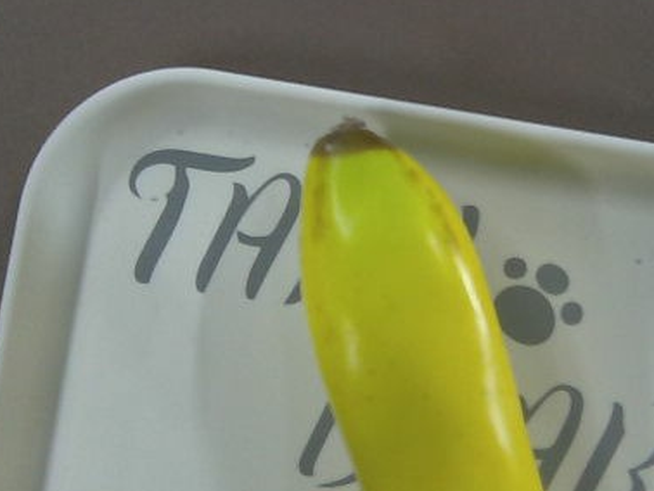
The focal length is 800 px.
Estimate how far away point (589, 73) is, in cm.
18.2
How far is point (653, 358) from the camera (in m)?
0.18
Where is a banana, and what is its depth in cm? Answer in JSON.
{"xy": [402, 315], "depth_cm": 13.9}
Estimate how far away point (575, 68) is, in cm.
18.2
